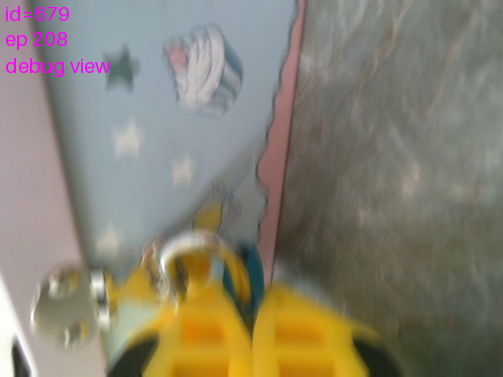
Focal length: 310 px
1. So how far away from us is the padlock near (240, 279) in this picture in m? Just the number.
0.080
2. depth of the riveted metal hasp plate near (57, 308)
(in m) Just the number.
0.070
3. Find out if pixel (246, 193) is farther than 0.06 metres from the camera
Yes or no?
Yes
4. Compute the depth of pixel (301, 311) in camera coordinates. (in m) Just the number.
0.074
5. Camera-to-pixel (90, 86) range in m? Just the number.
0.059
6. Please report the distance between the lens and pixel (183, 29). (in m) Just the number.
0.064
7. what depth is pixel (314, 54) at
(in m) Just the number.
0.078
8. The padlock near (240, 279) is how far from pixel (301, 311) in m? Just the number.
0.017
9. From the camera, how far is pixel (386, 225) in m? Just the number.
0.070
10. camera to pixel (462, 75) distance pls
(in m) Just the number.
0.052
